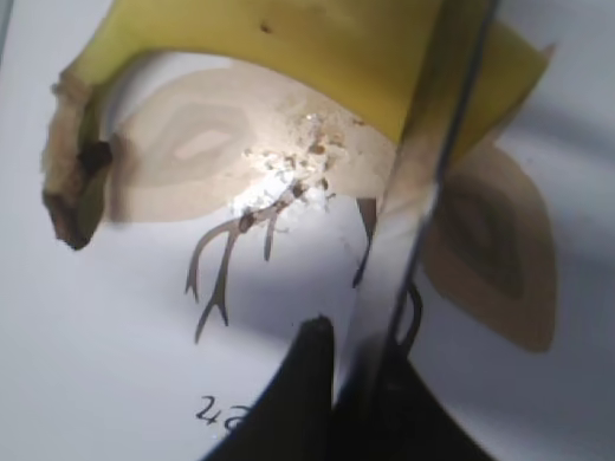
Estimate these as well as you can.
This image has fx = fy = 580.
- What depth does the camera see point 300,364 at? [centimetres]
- 9.9cm
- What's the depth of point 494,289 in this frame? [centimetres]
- 16.4cm
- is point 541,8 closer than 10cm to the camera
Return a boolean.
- false
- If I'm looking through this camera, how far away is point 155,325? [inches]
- 7.0in
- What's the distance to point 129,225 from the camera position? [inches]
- 6.8in
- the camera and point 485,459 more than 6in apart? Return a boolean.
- false
